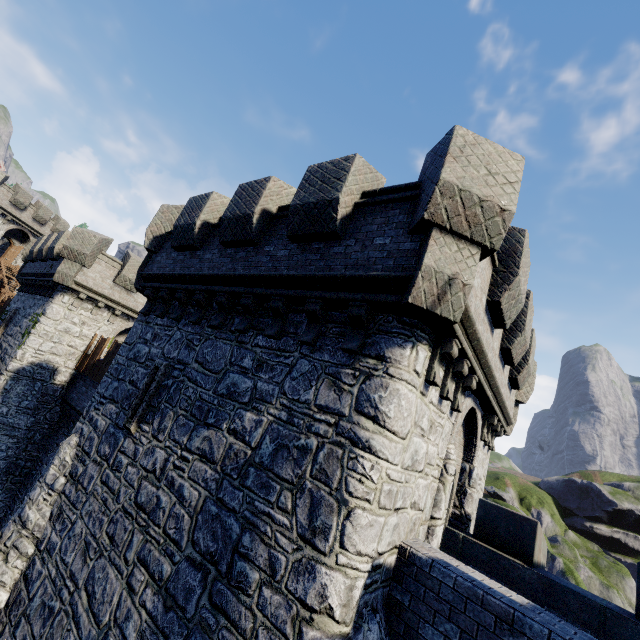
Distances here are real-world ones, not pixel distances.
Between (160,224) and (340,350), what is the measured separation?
29.8ft

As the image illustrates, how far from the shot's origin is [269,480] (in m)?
5.38

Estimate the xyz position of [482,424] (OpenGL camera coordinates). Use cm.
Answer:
(511, -328, -1005)

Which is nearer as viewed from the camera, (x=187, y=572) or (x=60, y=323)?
(x=187, y=572)

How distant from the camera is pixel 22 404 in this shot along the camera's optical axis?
53.7 ft

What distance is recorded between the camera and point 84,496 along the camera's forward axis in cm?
789

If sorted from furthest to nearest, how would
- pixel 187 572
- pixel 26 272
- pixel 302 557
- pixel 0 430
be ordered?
1. pixel 26 272
2. pixel 0 430
3. pixel 187 572
4. pixel 302 557

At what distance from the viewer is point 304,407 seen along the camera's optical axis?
5.66m

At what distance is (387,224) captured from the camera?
591 centimetres

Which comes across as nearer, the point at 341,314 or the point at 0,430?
the point at 341,314

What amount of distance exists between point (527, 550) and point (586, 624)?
139 cm

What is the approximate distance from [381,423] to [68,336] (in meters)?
19.8

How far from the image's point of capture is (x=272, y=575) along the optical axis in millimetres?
4648

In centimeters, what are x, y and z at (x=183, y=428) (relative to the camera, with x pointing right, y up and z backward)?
(-303, -241, -709)

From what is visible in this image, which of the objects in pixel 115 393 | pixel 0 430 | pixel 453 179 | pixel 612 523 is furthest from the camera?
pixel 612 523

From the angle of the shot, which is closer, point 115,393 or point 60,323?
point 115,393

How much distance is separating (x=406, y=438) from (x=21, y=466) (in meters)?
21.4

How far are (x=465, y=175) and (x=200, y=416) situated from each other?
686 cm

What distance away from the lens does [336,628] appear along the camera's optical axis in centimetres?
410

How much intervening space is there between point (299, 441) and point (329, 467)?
0.72 m

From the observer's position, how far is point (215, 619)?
4.80 meters

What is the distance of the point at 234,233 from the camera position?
812 cm

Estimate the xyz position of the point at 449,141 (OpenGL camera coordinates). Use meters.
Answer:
(2.12, 2.92, -5.23)
